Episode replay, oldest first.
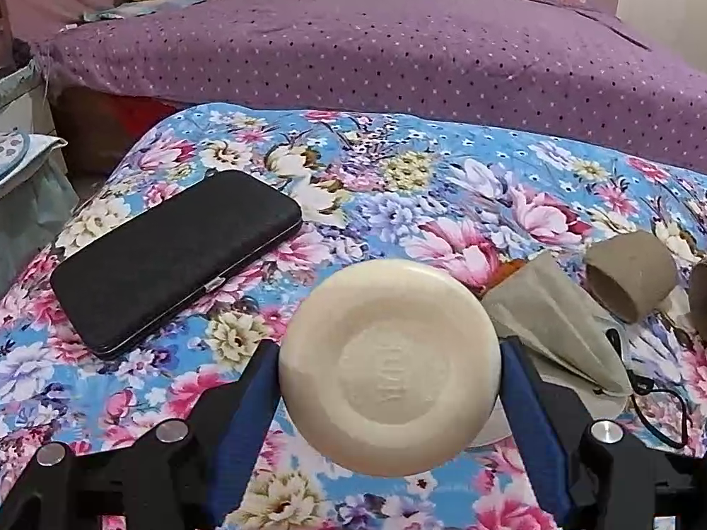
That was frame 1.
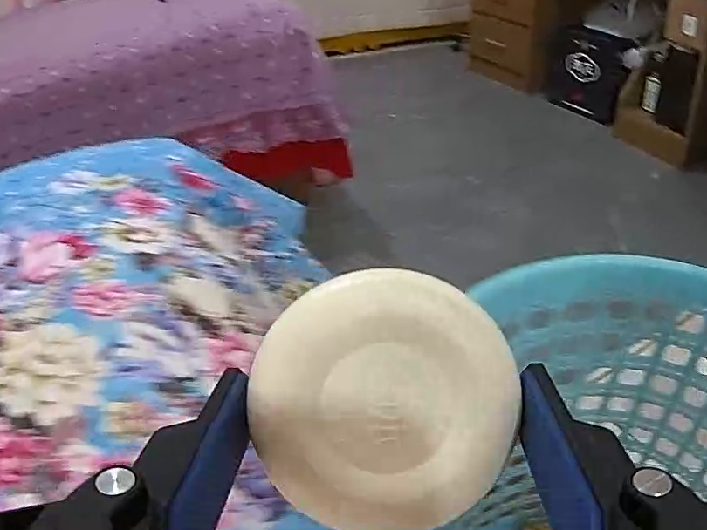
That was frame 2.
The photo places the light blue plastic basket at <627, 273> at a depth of 27.0 cm.
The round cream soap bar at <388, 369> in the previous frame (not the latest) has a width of 5.6 cm.
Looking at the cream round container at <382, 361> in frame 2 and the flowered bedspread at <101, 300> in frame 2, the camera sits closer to the cream round container.
